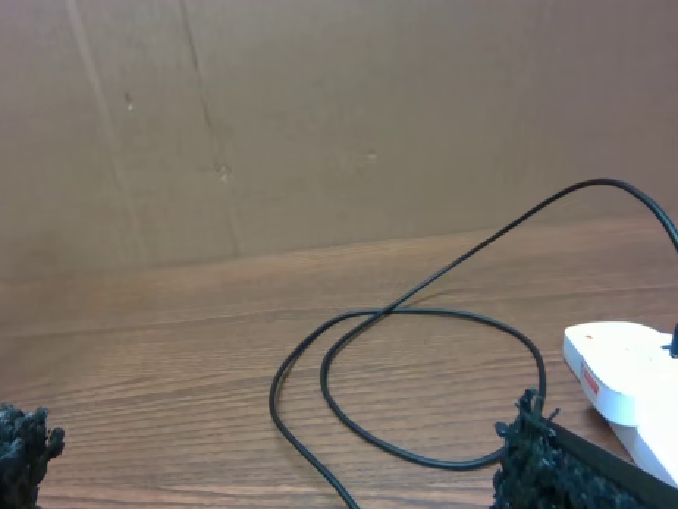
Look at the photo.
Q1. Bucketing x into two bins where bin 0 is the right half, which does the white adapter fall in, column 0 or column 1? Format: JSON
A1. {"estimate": "column 0"}

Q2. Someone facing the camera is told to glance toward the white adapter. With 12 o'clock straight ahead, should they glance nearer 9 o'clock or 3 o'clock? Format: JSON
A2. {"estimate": "9 o'clock"}

